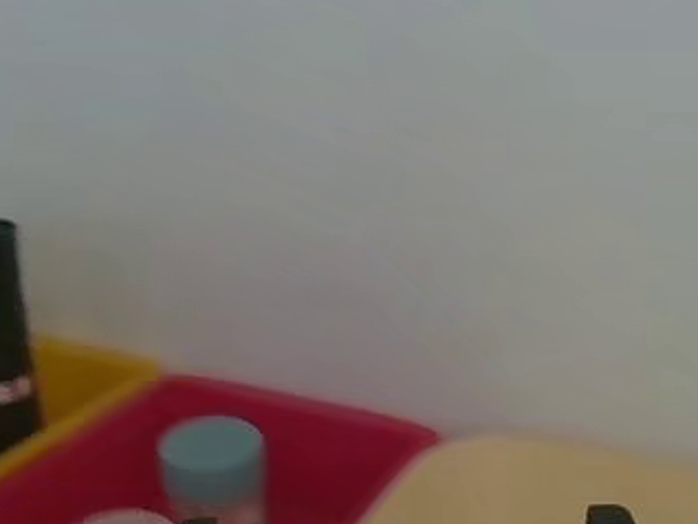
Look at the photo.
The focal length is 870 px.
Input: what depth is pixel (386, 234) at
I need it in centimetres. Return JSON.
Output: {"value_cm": 44.8}
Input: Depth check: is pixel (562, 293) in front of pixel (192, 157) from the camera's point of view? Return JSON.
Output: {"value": true}
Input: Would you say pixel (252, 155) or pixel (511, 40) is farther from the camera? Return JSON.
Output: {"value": "pixel (252, 155)"}
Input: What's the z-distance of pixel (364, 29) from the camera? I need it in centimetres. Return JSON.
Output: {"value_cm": 42.2}
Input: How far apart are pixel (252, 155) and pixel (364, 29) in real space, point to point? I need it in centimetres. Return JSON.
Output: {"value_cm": 9.2}
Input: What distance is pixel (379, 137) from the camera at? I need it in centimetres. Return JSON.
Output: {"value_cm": 43.4}
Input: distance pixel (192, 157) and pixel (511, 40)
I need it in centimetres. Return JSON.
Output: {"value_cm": 18.7}
